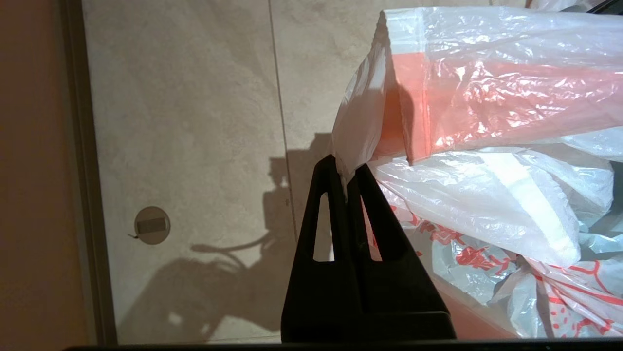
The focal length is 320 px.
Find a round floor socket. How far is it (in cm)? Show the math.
Location: (152, 224)
Edge pixels: (152, 206), (152, 244)
Span in pixels = 244 - 206 = 38 px
True span ≈ 5.9 cm
Distance from the camera = focal length · true span / span in pixels = 320 · 5.9 / 38 = 49.7 cm
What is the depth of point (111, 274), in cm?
49.4
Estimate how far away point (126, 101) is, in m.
0.486
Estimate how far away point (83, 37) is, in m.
0.483
